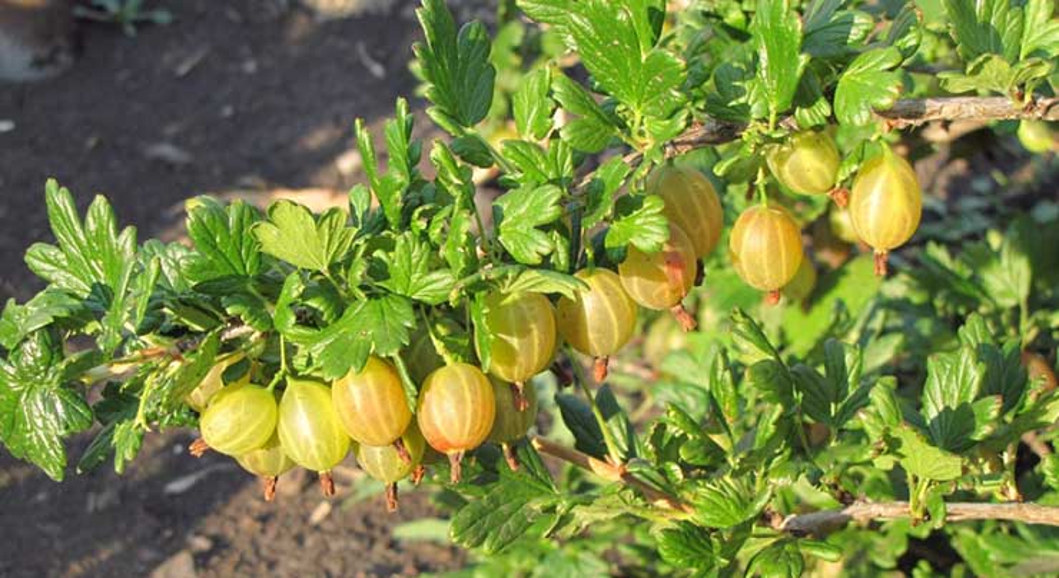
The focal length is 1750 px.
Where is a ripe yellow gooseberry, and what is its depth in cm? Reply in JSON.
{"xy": [885, 205], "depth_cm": 40.5}
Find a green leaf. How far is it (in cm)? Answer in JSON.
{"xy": [508, 508], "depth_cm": 44.0}
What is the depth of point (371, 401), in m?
0.371
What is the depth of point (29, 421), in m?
0.376
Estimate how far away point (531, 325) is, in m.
0.376
